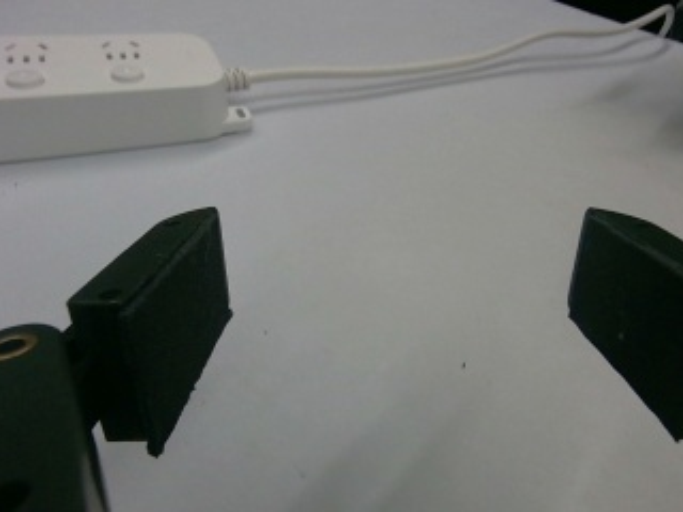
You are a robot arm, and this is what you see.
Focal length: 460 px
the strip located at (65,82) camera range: 8.5 inches
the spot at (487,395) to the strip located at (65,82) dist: 8.9 inches
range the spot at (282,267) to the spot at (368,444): 3.1 inches
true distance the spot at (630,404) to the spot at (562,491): 1.9 inches
